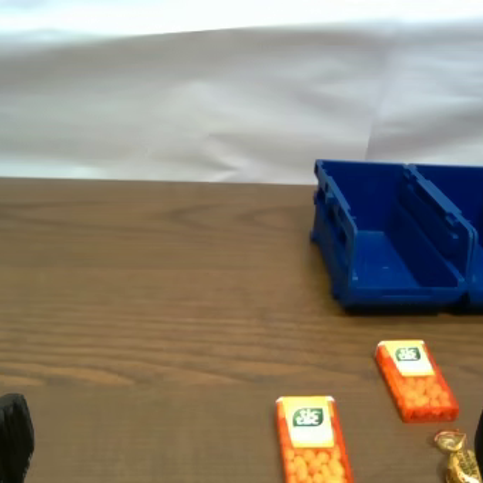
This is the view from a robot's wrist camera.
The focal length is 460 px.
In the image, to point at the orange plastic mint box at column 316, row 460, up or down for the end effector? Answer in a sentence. In the camera picture, the vertical way to aim at the orange plastic mint box at column 316, row 460 is down.
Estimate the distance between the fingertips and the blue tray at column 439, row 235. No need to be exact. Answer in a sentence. The blue tray at column 439, row 235 lies roughly 349 mm from the fingertips.
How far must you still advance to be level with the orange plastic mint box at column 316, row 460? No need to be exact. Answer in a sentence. The remaining forward travel before the fingers are even with the orange plastic mint box at column 316, row 460 is 115 mm.
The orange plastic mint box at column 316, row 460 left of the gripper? no
